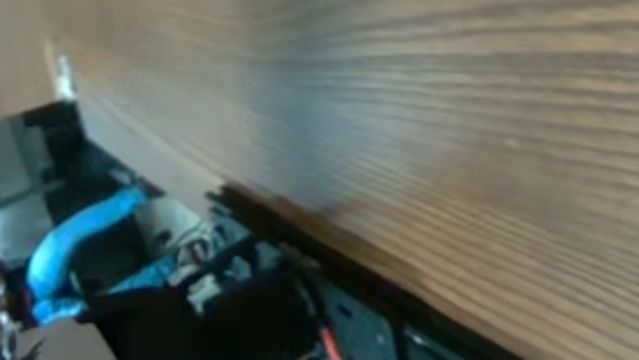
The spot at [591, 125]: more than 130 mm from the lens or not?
yes

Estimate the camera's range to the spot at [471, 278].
388 mm

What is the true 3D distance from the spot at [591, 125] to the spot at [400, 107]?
121 mm

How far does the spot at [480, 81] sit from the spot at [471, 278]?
113 mm

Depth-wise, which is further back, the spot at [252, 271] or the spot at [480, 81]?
the spot at [252, 271]

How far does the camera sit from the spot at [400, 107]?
383 mm

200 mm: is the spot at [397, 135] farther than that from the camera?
yes

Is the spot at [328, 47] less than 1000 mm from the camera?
yes

